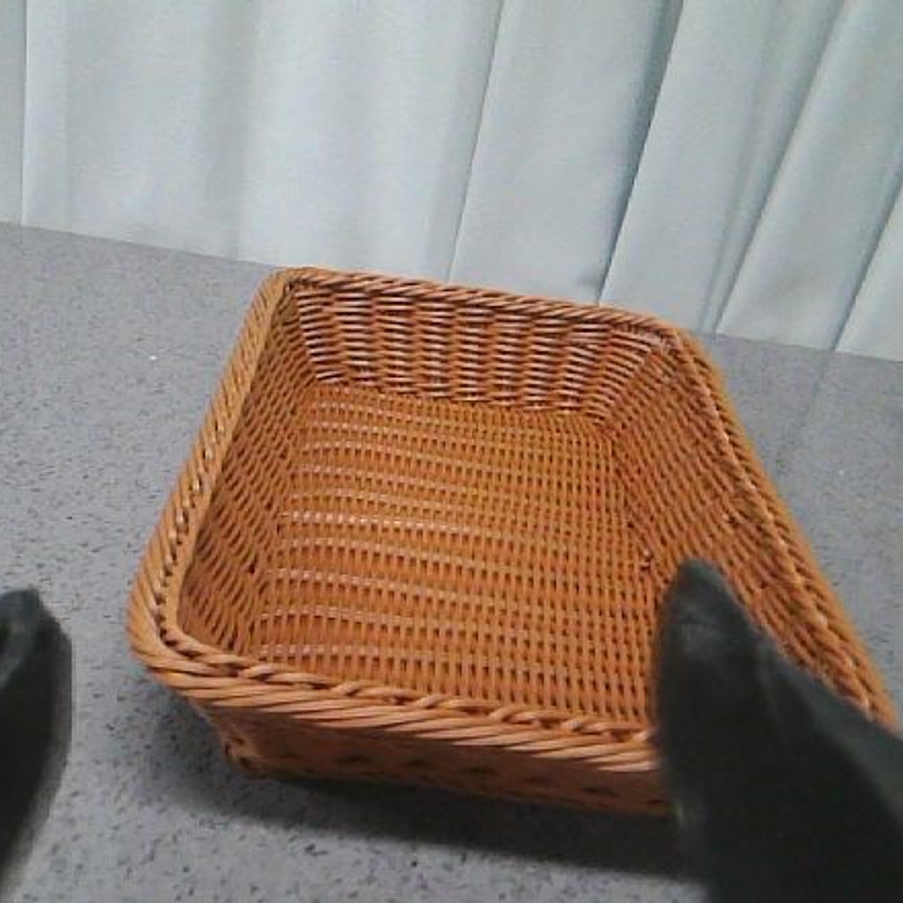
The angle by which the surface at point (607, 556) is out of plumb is 90 deg.
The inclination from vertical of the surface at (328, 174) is 2 deg.
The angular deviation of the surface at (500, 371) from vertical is 15 deg.
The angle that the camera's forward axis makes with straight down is 61 deg.
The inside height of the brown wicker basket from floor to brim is 5.6 cm.
